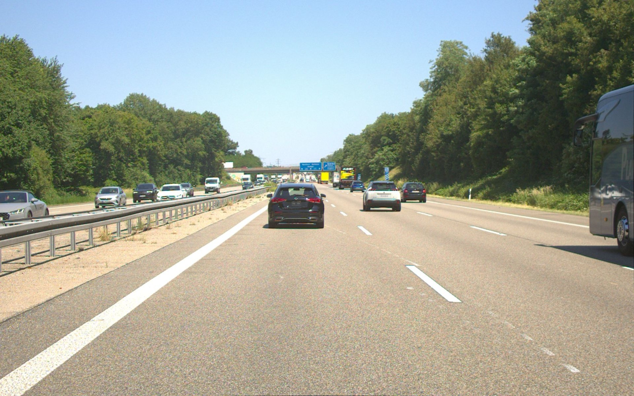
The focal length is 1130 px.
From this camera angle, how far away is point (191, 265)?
19.2m

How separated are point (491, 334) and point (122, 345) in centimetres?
350

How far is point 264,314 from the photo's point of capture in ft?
40.1

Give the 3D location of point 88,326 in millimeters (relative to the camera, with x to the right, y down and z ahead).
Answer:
(-2254, 1311, 11255)

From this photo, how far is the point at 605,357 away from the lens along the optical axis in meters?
9.54

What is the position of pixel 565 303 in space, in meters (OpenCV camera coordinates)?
(3.03, 1.31, 13.69)

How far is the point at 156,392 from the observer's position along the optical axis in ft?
26.2

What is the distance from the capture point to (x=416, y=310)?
1277 centimetres

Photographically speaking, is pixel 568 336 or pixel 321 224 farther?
pixel 321 224

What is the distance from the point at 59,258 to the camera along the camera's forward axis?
20627 mm

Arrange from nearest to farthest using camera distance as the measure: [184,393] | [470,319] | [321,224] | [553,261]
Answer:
1. [184,393]
2. [470,319]
3. [553,261]
4. [321,224]

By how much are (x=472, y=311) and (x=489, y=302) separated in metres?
0.83

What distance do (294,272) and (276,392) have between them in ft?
32.8

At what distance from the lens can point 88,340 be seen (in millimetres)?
10315

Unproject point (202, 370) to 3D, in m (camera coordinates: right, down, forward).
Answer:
(-0.88, 1.37, 8.86)

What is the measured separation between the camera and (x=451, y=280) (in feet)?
55.0

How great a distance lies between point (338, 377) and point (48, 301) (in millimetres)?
5899

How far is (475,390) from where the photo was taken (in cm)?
800

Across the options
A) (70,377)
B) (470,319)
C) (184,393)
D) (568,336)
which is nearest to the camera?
(184,393)

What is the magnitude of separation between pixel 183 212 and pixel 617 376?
1354 inches

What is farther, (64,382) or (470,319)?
(470,319)

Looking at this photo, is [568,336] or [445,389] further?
[568,336]

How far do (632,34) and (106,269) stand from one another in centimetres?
5421
